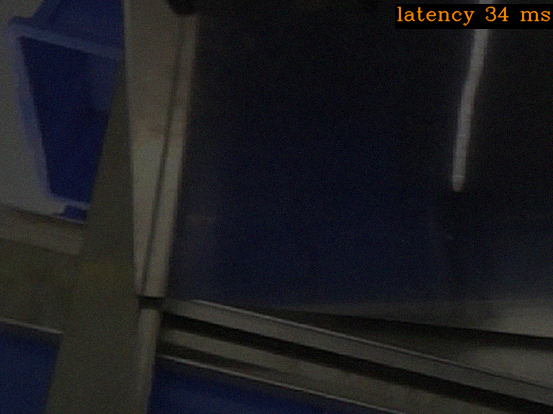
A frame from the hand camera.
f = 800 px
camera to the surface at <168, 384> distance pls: 0.57 m
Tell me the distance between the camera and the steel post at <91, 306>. 0.55 m
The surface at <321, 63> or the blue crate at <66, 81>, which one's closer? the surface at <321, 63>
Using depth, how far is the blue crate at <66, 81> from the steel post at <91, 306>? 0.71 m
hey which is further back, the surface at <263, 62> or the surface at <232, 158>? the surface at <232, 158>
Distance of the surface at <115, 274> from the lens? 0.57 m
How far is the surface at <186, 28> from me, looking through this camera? 0.35 m
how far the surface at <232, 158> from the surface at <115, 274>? 0.18 m
